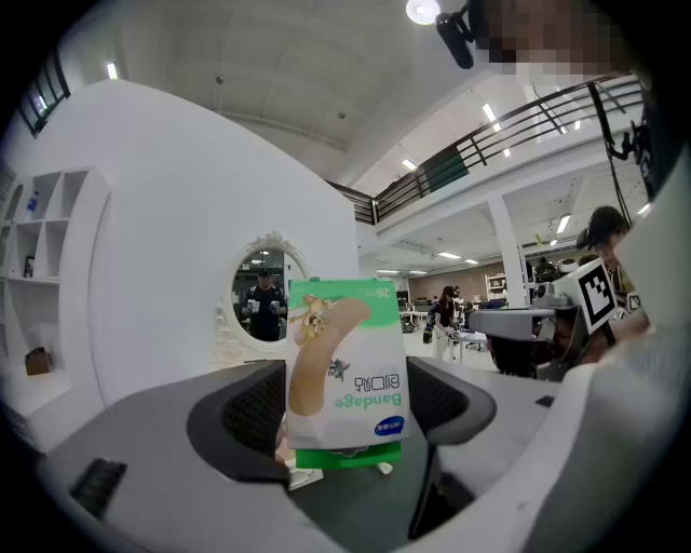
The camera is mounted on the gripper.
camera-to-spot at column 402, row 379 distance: 3.8 in
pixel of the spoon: Not in the image
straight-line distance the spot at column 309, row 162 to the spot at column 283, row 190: 181.5 in
